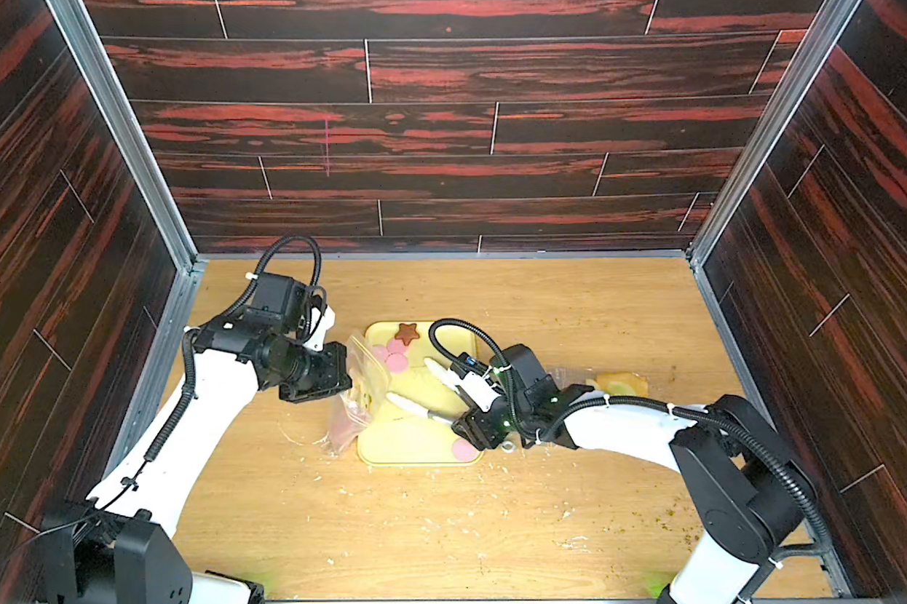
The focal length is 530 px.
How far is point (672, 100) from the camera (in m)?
0.939
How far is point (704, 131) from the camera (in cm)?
99.8
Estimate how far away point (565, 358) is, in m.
1.037
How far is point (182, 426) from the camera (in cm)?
47.6
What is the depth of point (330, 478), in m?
0.905
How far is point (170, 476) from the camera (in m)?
0.447
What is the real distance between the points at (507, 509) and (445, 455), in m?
0.132
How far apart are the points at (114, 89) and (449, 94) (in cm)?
57.6
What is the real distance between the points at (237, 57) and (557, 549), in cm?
94.5
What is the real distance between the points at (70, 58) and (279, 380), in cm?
65.3
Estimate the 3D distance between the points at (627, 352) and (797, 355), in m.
0.278
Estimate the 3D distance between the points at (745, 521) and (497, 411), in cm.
38.9
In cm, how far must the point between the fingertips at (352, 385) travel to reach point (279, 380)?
16.6
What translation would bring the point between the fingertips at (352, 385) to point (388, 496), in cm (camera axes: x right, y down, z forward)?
5.0, 19.5, 7.4
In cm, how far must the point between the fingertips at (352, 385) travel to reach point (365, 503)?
21.6
